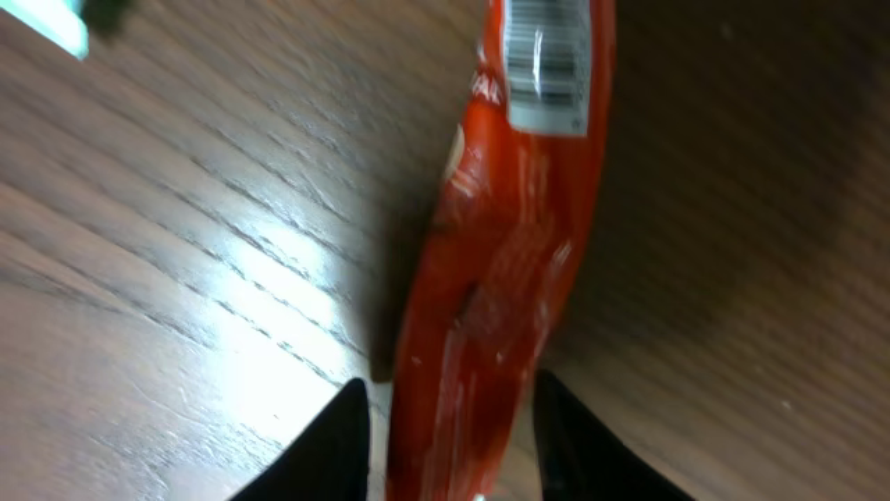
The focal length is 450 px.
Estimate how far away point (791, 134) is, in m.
0.09
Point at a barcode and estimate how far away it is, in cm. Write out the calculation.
Pixel: (545, 22)
Edges: (505, 67), (590, 67)
Size in the image = 590 − 505 = 85 px
Real size ≈ 1.3 cm
Depth = focal length × real size / size in the image = 450 × 1.3 / 85 = 6.9 cm
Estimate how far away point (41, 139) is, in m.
0.09
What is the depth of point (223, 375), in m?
0.10
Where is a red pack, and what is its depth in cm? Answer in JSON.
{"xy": [520, 181], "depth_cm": 7.9}
